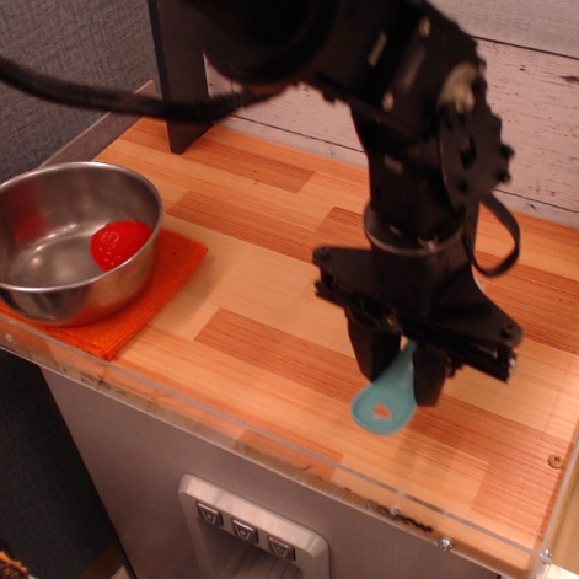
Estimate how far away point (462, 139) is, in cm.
25.1
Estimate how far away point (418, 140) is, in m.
0.276
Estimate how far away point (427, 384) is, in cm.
35.2
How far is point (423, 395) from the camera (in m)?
0.362
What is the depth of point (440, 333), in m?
0.332
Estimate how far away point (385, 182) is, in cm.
28.1
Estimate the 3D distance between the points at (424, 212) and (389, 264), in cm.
4.1
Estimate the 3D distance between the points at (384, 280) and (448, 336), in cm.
3.9
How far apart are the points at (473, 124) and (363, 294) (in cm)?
11.7
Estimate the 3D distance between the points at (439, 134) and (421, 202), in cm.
3.5
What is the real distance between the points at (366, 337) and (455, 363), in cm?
4.3
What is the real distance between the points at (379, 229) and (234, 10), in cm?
14.4
